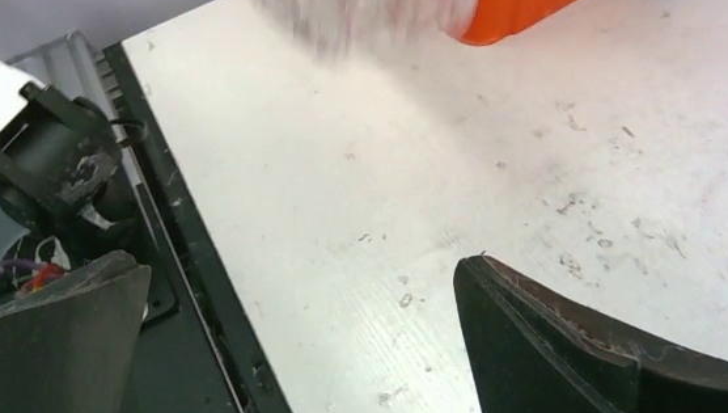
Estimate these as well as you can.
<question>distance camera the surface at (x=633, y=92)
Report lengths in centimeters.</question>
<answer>~51.3 cm.</answer>
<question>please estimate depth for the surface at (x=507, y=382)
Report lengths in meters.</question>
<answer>~0.118 m.</answer>
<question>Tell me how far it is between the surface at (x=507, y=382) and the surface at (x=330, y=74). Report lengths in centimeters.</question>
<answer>~47.2 cm.</answer>
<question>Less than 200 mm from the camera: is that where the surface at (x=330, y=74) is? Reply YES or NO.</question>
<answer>NO.</answer>
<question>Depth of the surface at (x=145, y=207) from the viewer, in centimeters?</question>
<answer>~48.7 cm.</answer>
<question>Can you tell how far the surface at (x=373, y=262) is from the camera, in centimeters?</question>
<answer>~44.1 cm.</answer>
